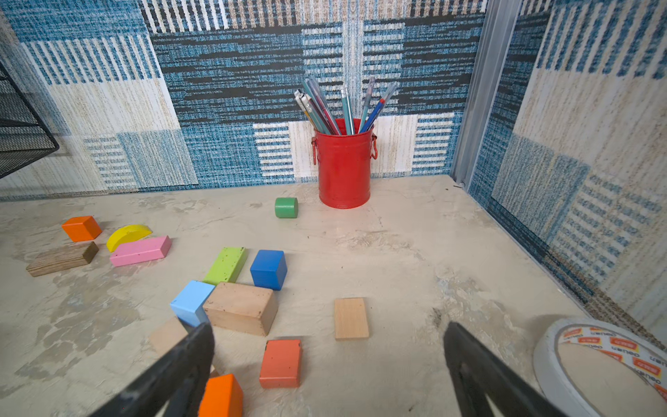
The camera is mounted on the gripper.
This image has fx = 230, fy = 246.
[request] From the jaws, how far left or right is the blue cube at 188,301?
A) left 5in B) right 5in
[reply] A
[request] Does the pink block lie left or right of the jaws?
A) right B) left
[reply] B
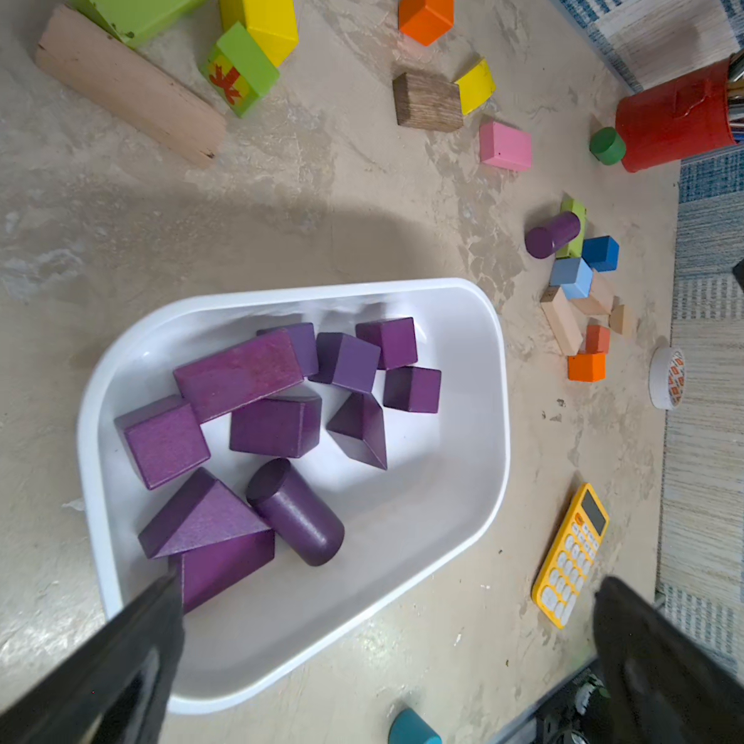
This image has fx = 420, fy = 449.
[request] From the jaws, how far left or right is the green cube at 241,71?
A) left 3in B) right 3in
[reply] A
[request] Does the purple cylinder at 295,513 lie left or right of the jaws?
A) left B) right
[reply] A
